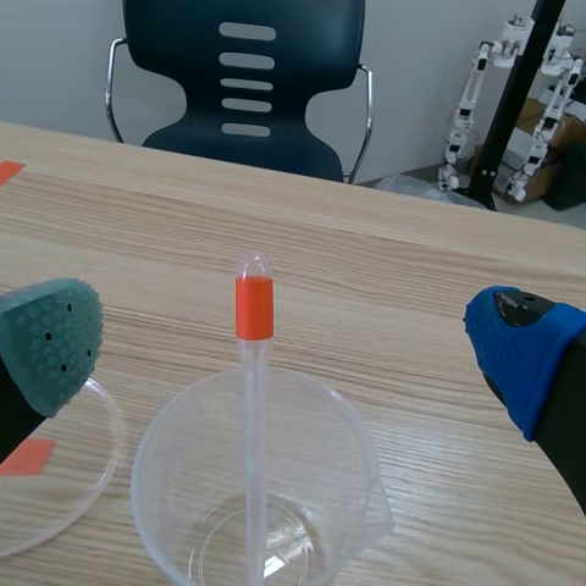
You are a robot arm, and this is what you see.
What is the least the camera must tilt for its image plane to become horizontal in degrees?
45°
